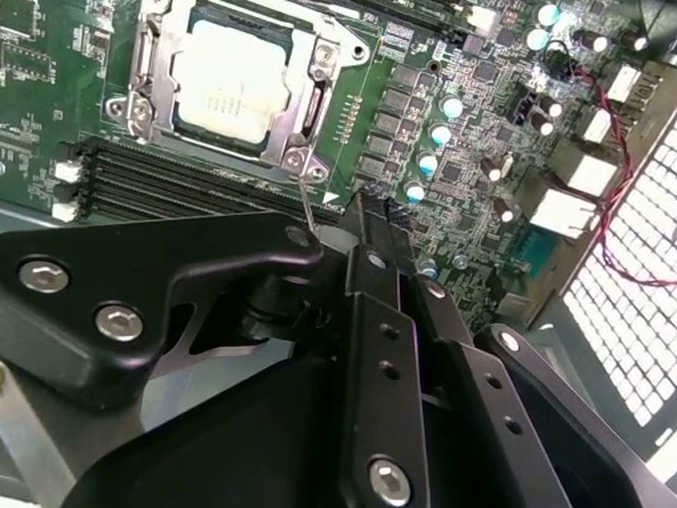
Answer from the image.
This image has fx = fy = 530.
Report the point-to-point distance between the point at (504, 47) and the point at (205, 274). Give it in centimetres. 17.9
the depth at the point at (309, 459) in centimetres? 7.0
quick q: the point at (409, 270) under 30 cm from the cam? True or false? True.
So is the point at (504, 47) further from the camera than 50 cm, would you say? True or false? False.
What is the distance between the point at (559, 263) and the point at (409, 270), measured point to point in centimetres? 13.8
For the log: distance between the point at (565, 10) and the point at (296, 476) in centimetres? 21.3
